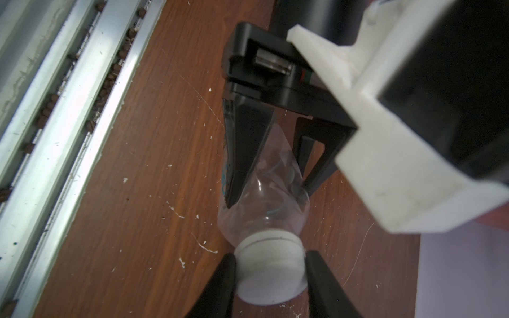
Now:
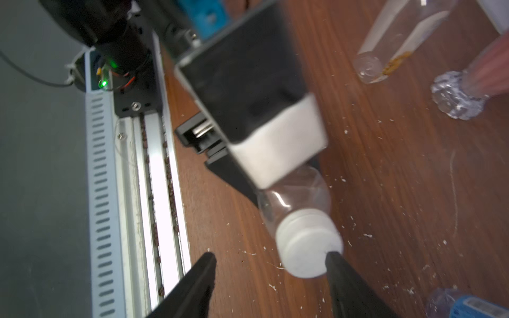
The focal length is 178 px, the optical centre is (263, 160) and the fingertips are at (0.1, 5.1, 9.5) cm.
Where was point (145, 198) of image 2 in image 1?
[61, 51]
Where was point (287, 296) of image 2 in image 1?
[192, 279]
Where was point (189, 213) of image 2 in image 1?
[124, 120]
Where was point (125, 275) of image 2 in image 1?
out of view
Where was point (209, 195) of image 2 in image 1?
[165, 117]
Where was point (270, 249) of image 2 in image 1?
[203, 221]
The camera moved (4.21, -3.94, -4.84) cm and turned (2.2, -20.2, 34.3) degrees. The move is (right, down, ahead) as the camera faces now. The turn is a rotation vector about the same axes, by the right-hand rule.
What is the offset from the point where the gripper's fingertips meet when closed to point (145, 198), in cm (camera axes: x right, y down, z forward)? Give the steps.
In image 1: (61, 51)
Lens distortion: small, but non-square pixels can throw off triangulation
Depth ≈ 26.9 cm
Right of the camera ≈ -17.9 cm
Down from the camera ≈ 5.4 cm
Offset = (right, down, depth) − fingertips = (-17.9, 5.4, 26.9) − (0.1, 5.1, 9.5) = (-18.0, 0.3, 17.4) cm
Between the fingers? no
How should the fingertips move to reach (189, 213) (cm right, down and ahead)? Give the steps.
In image 1: (124, 120)
Lens distortion: small, but non-square pixels can throw off triangulation
Depth ≈ 26.6 cm
Right of the camera ≈ -11.1 cm
Down from the camera ≈ 7.5 cm
Offset = (right, down, depth) − fingertips = (-11.1, 7.5, 26.6) − (0.1, 5.1, 9.5) = (-11.2, 2.4, 17.1) cm
Between the fingers? no
